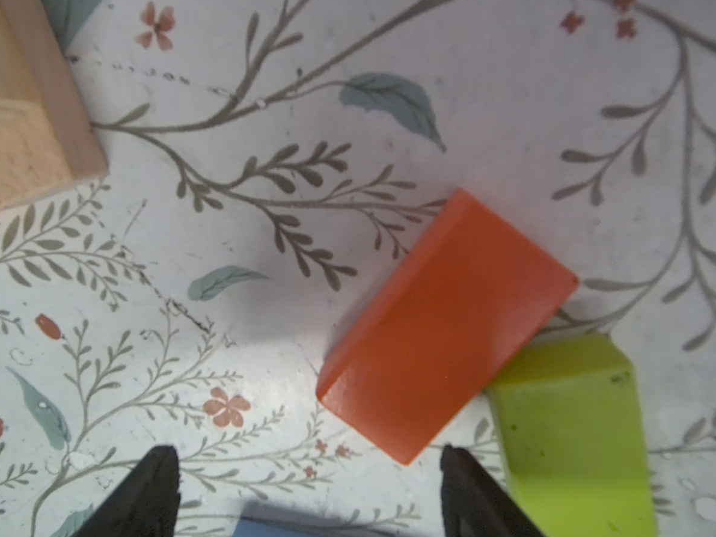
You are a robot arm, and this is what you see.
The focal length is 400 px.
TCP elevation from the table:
2.7 cm.
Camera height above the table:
10.3 cm.
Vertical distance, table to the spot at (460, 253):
1.5 cm.
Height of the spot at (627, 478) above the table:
1.6 cm.
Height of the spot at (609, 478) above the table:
1.6 cm.
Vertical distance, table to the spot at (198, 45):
0.0 cm.
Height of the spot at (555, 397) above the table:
1.5 cm.
